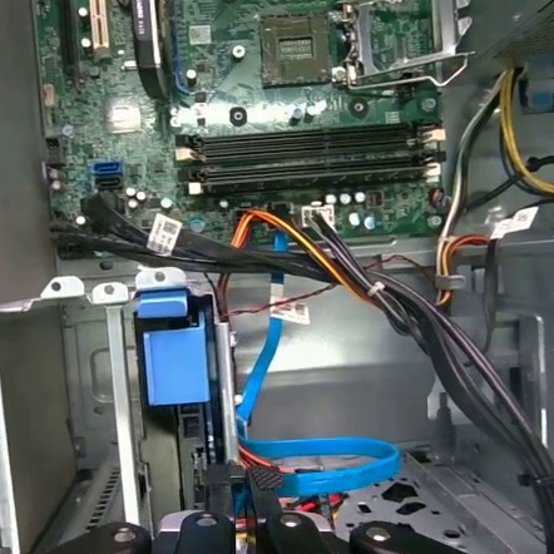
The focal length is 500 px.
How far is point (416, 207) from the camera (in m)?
0.311
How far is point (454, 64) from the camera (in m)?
0.290
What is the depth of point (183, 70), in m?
0.304
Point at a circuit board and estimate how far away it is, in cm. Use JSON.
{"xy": [253, 54], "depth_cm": 30.4}
